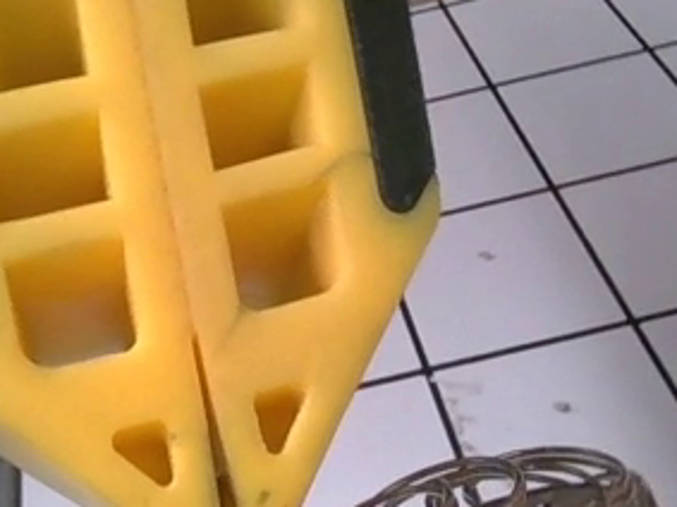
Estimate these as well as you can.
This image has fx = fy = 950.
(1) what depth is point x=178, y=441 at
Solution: 8.2 centimetres.
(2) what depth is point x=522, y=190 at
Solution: 53.5 centimetres.
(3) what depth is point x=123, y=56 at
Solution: 8.1 centimetres.
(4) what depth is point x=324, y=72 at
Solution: 8.7 centimetres.
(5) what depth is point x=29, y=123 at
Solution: 7.9 centimetres.
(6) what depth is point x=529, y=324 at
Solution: 46.8 centimetres.
